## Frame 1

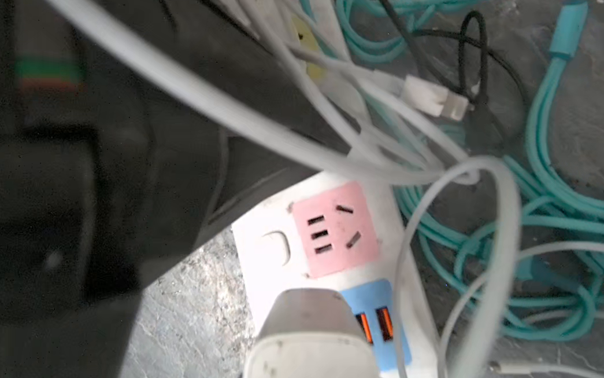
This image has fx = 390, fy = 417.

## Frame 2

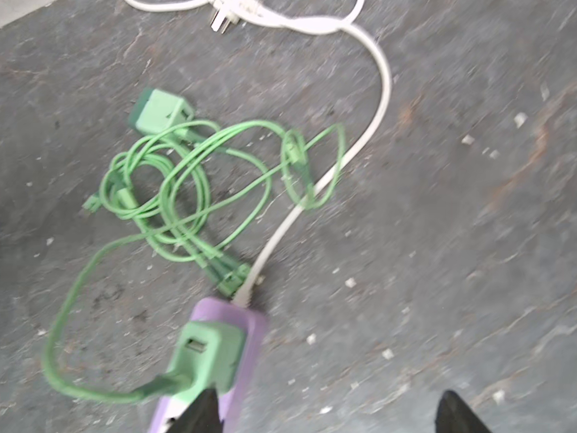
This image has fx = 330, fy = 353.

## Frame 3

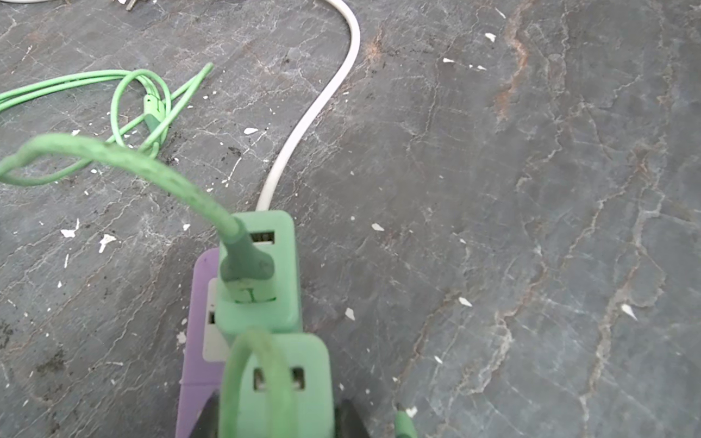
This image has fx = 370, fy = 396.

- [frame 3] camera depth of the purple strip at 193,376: 13.7 centimeters
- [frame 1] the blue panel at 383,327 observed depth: 16.6 centimeters
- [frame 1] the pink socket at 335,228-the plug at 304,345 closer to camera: the plug
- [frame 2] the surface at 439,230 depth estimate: 25.6 centimeters
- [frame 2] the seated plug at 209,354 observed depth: 20.0 centimeters
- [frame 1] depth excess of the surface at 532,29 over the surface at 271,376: 11.4 centimeters
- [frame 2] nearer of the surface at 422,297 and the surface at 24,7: the surface at 422,297
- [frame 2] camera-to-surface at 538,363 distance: 21.5 centimeters
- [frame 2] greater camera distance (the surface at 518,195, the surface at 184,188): the surface at 184,188
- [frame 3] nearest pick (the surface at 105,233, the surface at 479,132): the surface at 105,233
